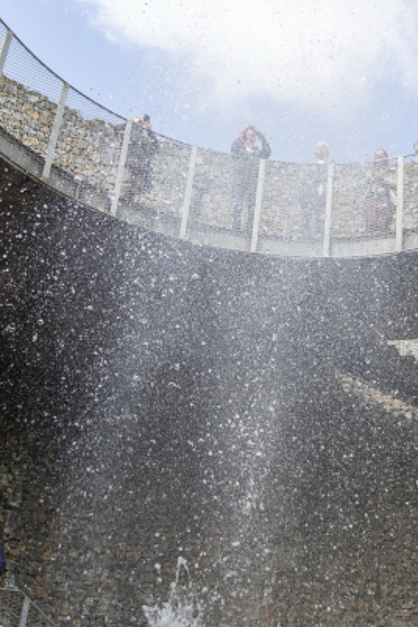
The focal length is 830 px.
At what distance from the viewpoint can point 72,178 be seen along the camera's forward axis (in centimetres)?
785

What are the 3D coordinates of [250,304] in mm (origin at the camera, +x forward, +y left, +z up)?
(9651, -484, 99)

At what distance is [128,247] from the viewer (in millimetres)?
8495

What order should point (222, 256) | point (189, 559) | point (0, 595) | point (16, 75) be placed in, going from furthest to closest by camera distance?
point (189, 559), point (222, 256), point (16, 75), point (0, 595)

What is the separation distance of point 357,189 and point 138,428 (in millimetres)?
4483

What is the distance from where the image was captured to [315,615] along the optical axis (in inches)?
388

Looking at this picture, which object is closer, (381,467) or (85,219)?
(85,219)

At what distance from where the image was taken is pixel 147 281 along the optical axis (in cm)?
912

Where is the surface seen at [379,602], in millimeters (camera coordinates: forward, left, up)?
(9616, -2017, -3419)

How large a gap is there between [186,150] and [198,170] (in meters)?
0.27

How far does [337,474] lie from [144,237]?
4169 mm

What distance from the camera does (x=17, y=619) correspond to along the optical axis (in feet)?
19.7

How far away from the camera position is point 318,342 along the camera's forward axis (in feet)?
32.8

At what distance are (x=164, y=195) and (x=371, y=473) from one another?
4474 millimetres

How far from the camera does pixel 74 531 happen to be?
10.5m

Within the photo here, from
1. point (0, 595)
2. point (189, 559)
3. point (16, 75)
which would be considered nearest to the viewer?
point (0, 595)

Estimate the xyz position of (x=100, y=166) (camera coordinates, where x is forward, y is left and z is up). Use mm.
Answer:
(8101, 1041, 1420)

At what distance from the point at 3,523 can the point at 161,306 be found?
10.9ft

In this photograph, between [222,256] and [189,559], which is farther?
[189,559]

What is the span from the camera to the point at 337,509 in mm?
10274

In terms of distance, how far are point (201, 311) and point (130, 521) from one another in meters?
2.93

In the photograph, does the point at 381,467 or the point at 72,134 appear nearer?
the point at 72,134

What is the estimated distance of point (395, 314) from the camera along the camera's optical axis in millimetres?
9209
